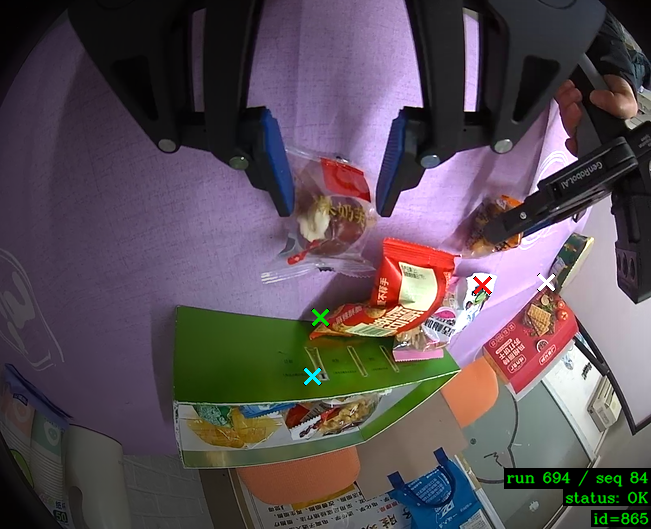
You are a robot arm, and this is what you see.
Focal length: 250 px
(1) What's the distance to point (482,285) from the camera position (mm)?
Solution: 237 millimeters.
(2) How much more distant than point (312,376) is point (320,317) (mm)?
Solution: 47 millimeters.
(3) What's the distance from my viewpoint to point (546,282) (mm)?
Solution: 445 millimeters.
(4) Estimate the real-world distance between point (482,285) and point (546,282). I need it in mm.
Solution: 406 millimeters.
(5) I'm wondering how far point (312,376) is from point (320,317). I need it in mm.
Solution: 56 millimeters.
